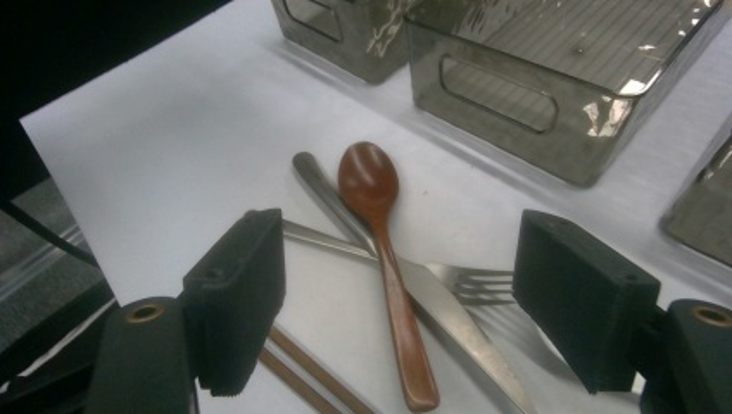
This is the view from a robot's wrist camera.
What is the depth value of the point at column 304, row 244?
25.5 cm

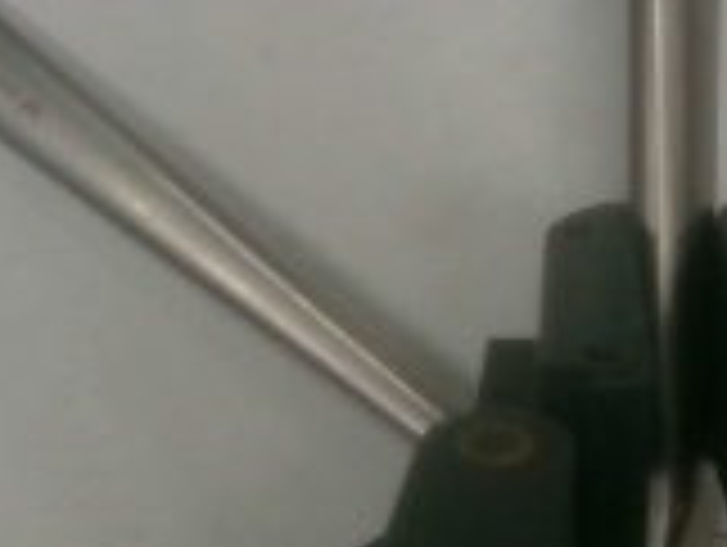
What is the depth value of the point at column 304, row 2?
13.2 cm

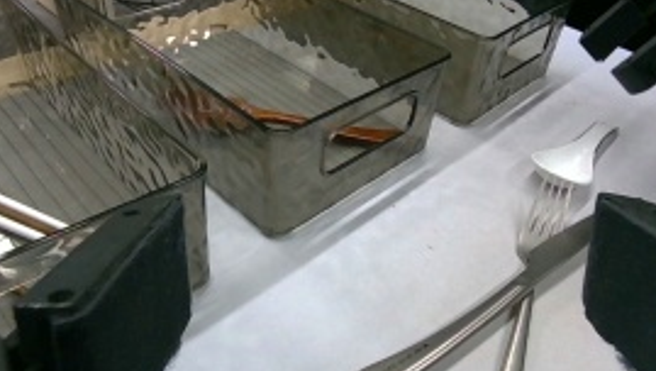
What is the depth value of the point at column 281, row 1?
44.4 cm

